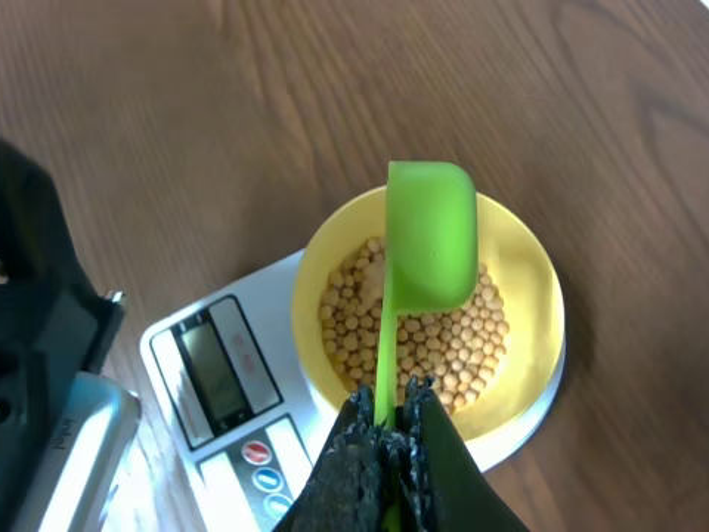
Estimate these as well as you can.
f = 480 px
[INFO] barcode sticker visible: false
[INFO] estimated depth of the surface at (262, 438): 25 cm
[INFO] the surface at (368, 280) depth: 25 cm
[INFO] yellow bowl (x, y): (541, 302)
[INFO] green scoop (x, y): (432, 234)
